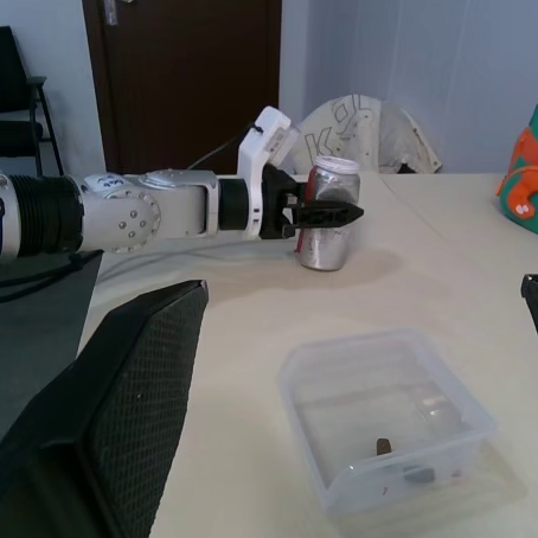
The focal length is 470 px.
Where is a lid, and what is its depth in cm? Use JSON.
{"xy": [337, 165], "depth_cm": 44.9}
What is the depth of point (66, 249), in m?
0.343
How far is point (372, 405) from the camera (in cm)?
32.6
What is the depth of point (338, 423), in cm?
30.8
